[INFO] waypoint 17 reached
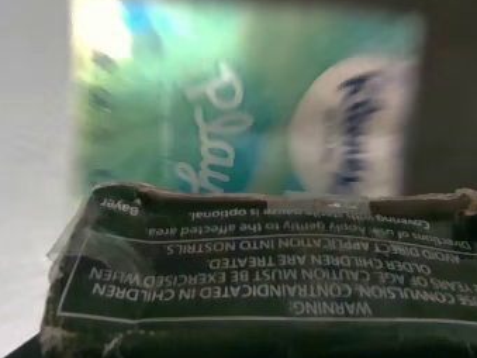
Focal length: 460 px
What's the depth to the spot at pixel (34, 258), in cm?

approximately 12.6 centimeters

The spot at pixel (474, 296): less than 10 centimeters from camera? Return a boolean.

true

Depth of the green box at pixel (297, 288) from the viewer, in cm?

approximately 5.9 centimeters

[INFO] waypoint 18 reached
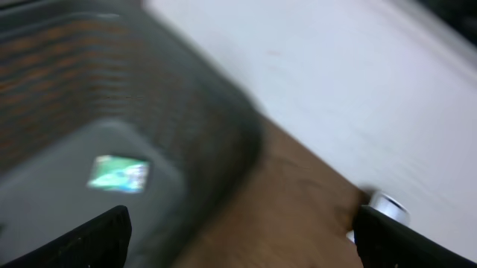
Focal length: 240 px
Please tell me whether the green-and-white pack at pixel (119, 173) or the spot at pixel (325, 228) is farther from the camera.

the spot at pixel (325, 228)

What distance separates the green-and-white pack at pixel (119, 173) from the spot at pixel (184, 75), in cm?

approximately 23.3 centimeters

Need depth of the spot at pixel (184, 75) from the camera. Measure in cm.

approximately 31.9 centimeters

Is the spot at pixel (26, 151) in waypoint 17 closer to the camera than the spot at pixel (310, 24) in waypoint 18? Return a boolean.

true

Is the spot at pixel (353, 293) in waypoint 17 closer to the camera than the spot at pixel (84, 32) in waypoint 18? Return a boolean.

true

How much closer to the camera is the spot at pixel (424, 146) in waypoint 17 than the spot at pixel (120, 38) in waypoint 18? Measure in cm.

20.5 centimeters

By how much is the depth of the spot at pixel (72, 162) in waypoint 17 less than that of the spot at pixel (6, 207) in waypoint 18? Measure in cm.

22.9 centimeters

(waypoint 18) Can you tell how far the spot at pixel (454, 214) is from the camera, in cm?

approximately 56.7 centimeters

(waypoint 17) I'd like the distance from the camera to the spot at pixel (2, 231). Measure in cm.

approximately 12.5 centimeters

